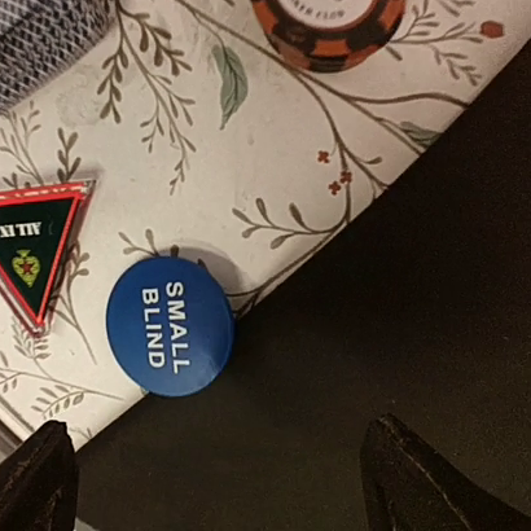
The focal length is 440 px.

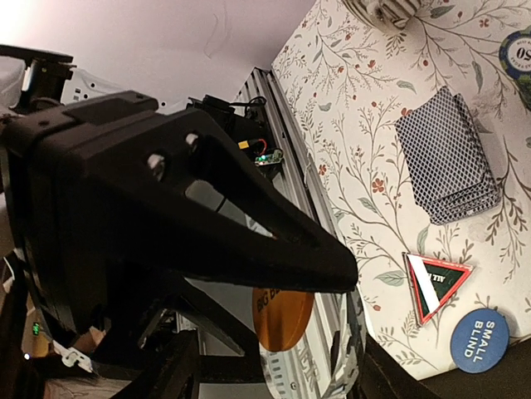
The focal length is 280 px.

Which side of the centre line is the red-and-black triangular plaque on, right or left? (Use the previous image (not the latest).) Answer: left
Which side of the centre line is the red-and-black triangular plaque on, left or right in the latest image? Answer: right
